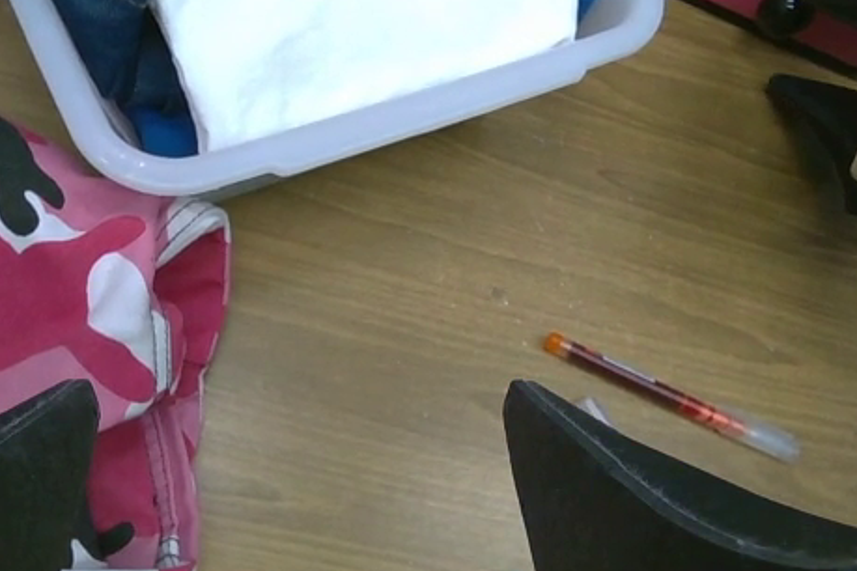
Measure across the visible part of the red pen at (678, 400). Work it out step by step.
True size ≈ 14.4 cm
Edge pixels: (544, 342), (797, 453)
Size in the image = √((797 - 544)² + (453 - 342)²) = 276 px
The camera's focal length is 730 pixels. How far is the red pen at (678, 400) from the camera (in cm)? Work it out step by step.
Depth = focal length · true size / size in the image = 730 · 14.4 / 276 = 38.1 cm
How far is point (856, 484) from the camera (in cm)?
38.5
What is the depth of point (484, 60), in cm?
30.8
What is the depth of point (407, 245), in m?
0.382
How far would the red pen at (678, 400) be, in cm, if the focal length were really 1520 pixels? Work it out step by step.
Depth = focal length · true size / size in the image = 1520 · 14.4 / 276 = 79.3 cm
